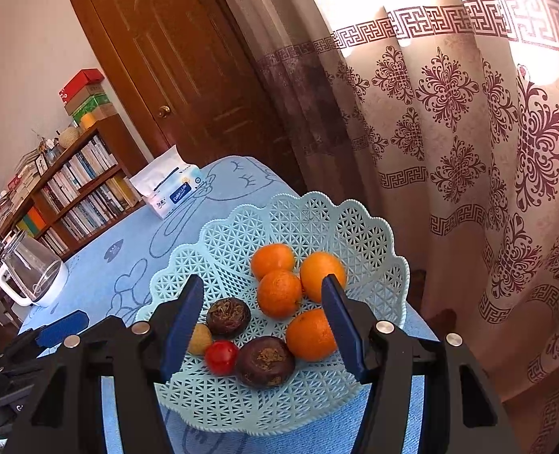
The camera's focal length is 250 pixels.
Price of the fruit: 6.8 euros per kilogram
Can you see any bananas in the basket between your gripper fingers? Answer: No, there aren't any.
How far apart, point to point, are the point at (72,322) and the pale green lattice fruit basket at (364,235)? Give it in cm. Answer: 28.9
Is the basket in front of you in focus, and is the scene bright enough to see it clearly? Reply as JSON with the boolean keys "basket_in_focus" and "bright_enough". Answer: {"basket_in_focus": true, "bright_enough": true}
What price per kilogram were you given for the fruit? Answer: 6.8 euros per kilogram
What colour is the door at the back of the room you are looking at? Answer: The door is brown.
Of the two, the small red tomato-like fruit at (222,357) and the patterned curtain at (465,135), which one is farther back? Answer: patterned curtain
